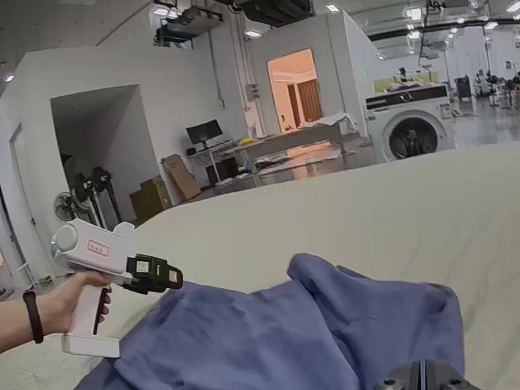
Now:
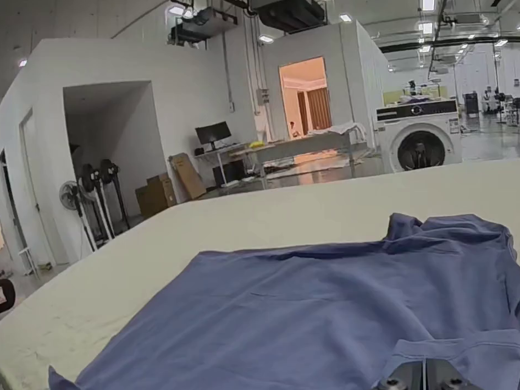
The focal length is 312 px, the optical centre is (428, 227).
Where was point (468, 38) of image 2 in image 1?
[457, 22]
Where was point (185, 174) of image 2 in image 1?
[178, 175]
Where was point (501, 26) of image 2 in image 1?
[490, 9]
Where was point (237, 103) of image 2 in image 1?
[226, 100]
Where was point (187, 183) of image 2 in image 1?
[181, 184]
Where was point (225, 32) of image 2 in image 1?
[211, 30]
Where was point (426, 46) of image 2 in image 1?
[415, 32]
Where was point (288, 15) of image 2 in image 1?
[273, 8]
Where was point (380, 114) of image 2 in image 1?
[370, 103]
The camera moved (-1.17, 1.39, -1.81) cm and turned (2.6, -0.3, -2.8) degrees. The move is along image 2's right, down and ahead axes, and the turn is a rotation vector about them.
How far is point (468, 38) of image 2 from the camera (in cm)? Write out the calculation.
In image 1: (457, 22)
Lens distortion: too large to triangulate
Estimated depth ≈ 732.9 cm
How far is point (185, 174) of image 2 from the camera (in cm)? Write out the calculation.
In image 1: (178, 175)
Lens distortion: too large to triangulate
Estimated depth ≈ 453.2 cm
